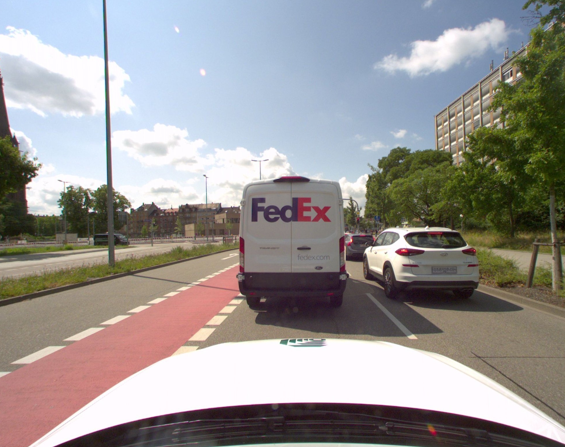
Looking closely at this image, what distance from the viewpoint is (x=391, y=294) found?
6.20m

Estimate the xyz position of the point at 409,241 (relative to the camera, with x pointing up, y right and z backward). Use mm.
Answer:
(-381, 2741, -5862)

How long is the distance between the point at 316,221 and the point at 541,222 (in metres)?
30.5

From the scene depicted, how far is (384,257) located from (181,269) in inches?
347

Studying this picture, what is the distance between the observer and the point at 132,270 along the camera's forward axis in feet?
36.4

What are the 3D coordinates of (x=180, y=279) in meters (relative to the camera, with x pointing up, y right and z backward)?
(-1.85, -3.38, -9.63)

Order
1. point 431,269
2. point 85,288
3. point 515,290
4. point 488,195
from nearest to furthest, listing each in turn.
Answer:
point 431,269, point 515,290, point 85,288, point 488,195

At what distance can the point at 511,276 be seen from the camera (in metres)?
6.79

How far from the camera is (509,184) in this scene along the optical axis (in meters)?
6.42

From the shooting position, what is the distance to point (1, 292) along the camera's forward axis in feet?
23.0

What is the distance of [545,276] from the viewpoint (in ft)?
22.1

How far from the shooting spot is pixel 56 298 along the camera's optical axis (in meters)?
7.12

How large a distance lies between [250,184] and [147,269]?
28.2 ft

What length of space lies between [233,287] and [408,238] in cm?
493

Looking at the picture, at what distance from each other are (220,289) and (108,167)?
299 inches

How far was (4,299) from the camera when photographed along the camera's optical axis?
21.5 feet

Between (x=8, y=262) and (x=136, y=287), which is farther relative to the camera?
(x=8, y=262)

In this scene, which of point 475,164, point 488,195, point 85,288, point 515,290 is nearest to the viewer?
point 515,290

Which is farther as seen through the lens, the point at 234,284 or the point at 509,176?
the point at 234,284

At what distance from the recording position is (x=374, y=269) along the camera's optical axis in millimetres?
7818

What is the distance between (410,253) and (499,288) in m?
2.92

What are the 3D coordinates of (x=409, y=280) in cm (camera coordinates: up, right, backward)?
(-117, 267, -571)

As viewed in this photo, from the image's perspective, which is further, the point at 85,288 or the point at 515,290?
the point at 85,288
